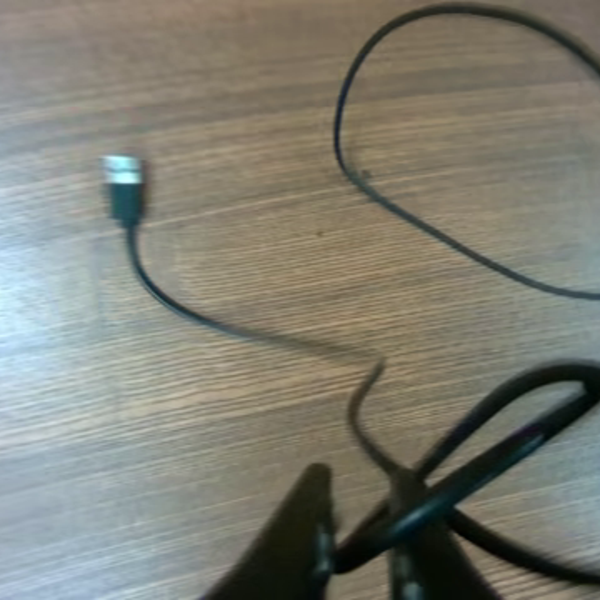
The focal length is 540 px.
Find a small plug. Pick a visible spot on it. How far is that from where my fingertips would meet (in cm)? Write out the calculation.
Where the fingertips would meet: pixel (360, 492), depth: about 9.5 cm
Small plug: pixel (122, 165), depth: about 26.8 cm
Ahead = object depth - fingertip depth = 26.8 - 9.5 = 17.3 cm
Right of the fingertips: about -12.0 cm
Down from the fingertips: about -10.1 cm
Total distance = sqrt(ahead^2 + right^2 + down^2) = sqrt(17.3^2 + (-12.0)^2 + (-10.1)^2) = 23.4 cm
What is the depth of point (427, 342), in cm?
30.3
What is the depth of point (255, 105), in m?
0.278
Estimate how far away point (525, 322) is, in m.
0.313
